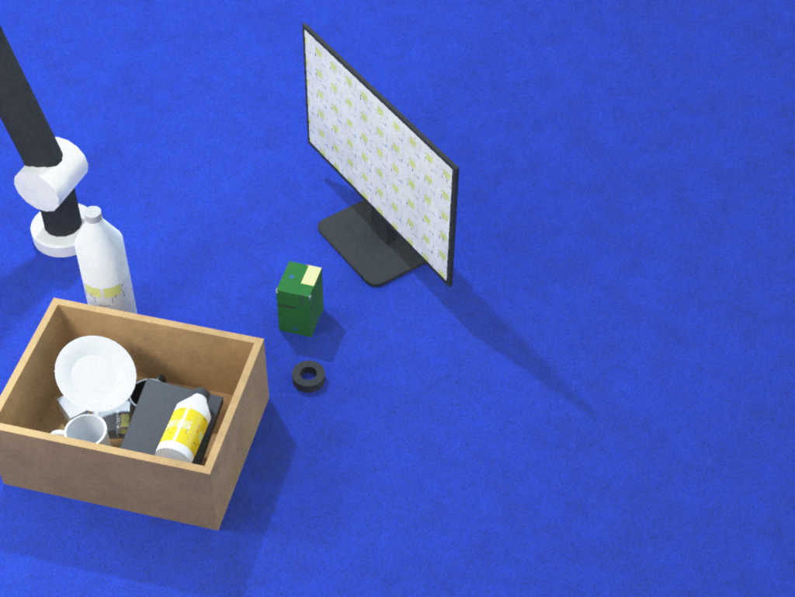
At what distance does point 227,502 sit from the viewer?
2.48m

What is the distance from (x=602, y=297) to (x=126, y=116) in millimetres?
1148

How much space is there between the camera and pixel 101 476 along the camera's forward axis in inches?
95.04

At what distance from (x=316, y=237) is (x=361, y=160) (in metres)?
0.22

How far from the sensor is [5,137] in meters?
3.12

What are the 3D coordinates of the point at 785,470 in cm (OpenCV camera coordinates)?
(69.9, 31.0, 255.2)

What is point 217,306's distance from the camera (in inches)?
110.17

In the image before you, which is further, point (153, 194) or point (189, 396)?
point (153, 194)

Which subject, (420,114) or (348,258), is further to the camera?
(420,114)

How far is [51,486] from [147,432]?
20.0cm

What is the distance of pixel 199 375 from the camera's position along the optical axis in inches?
103.47

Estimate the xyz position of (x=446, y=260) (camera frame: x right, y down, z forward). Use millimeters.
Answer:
(92, -71, 2680)

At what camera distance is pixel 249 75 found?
10.735 ft

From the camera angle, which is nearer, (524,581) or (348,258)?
(524,581)

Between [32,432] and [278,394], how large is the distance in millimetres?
479

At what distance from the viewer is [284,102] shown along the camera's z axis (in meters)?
3.21

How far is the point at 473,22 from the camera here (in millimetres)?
3414
